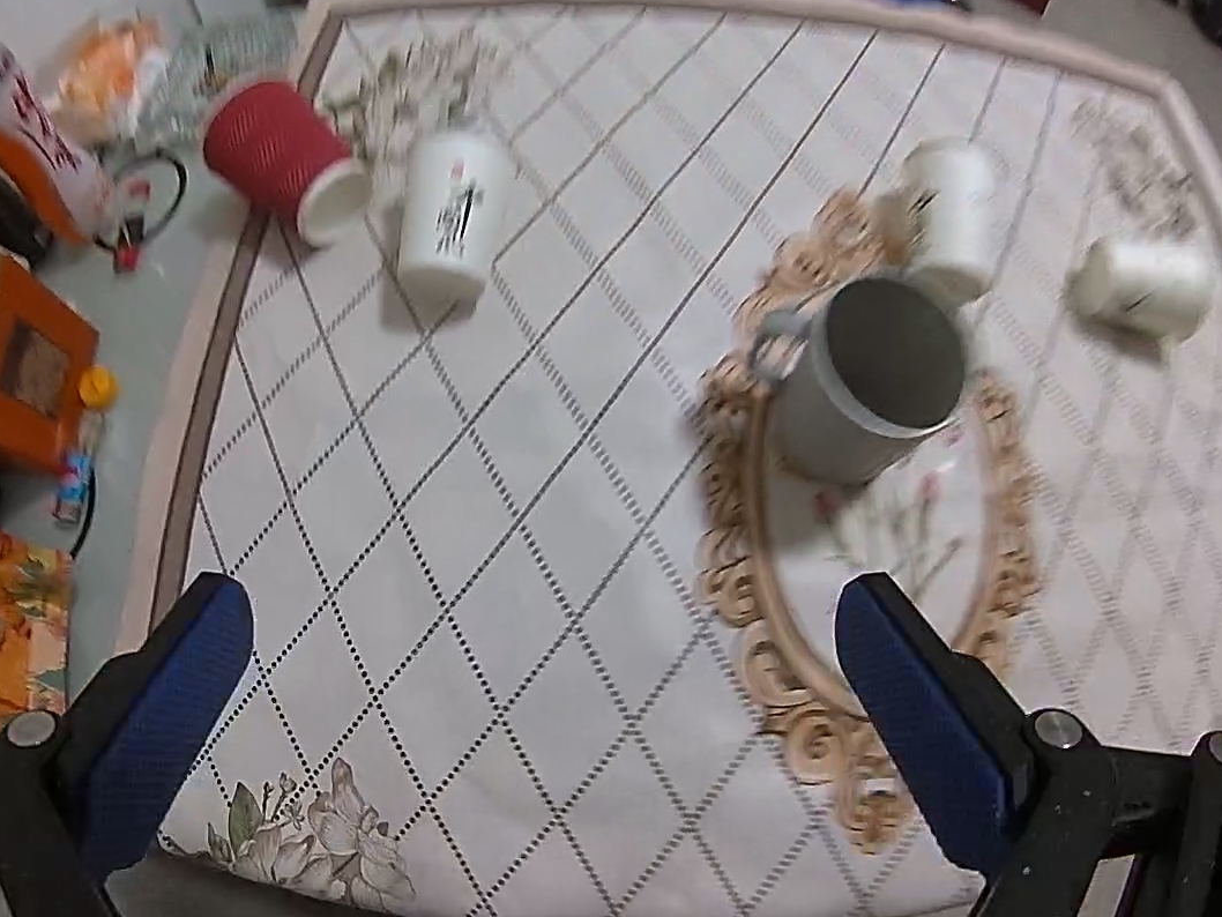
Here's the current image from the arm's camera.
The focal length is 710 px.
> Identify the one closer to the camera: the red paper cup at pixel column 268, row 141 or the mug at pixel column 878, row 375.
The mug
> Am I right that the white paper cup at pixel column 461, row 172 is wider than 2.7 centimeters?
Yes
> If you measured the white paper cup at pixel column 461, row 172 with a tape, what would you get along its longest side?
10.3 centimeters
